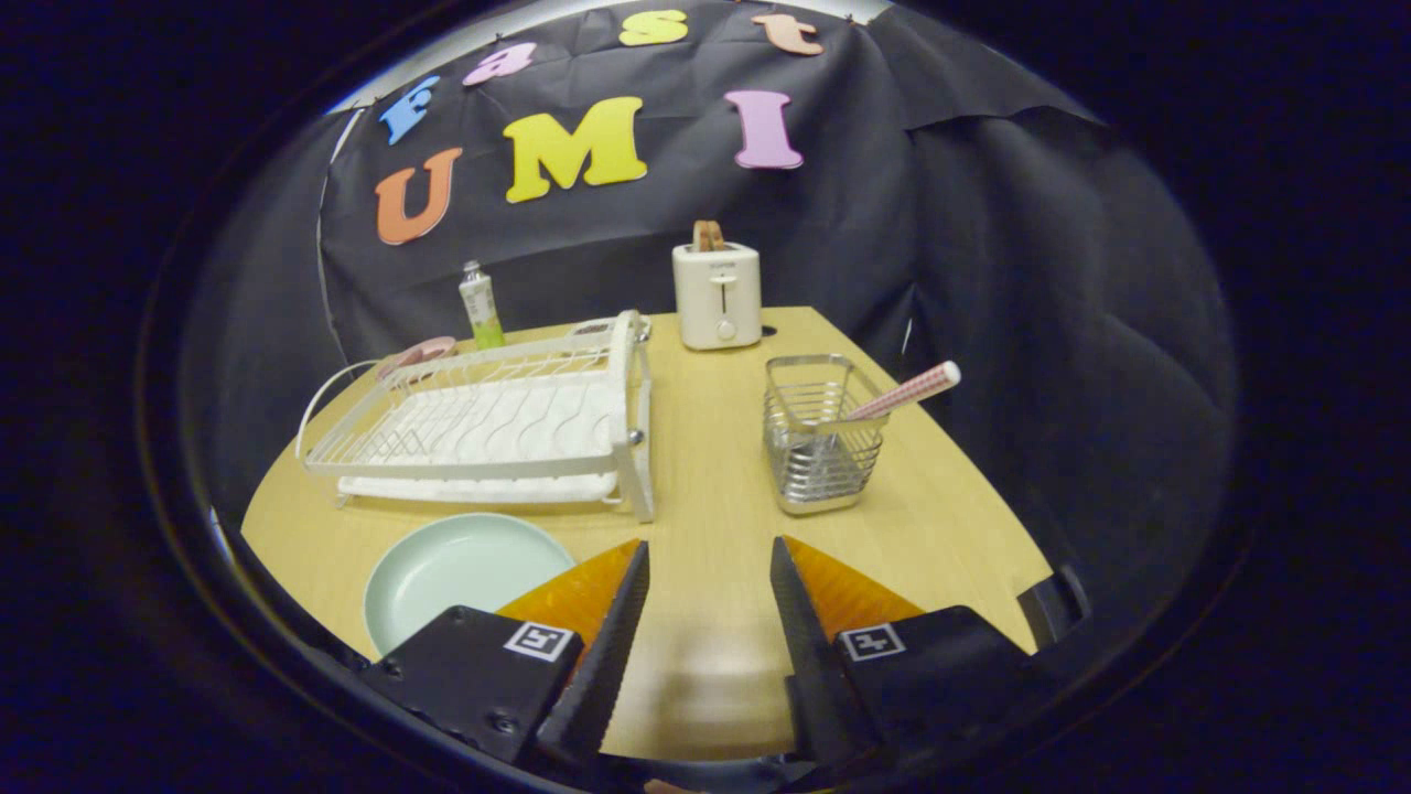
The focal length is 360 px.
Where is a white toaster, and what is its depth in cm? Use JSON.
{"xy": [718, 274], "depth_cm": 45.8}
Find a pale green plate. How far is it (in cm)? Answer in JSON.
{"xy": [477, 558], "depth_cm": 19.9}
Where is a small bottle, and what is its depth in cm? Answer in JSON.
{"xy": [477, 296], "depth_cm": 49.5}
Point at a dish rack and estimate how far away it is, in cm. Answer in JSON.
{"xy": [492, 426], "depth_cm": 34.6}
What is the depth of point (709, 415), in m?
0.379
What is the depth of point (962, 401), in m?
0.695
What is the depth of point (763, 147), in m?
0.611
